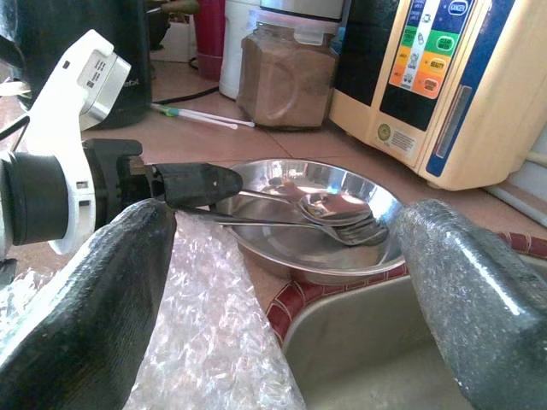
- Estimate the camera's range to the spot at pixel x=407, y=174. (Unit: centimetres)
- 41.6 cm
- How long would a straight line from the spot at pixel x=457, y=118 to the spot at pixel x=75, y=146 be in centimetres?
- 32.0 cm
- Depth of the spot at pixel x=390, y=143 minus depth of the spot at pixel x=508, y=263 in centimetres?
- 33.3 cm
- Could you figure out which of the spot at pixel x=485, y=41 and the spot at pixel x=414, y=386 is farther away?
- The spot at pixel x=414, y=386
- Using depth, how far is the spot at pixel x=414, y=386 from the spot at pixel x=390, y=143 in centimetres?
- 26.2 cm
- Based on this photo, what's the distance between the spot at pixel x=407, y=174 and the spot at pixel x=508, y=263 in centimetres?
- 37.4 cm
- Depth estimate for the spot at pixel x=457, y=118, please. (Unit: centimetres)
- 32.4 cm
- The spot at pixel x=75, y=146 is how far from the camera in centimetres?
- 17.6 cm
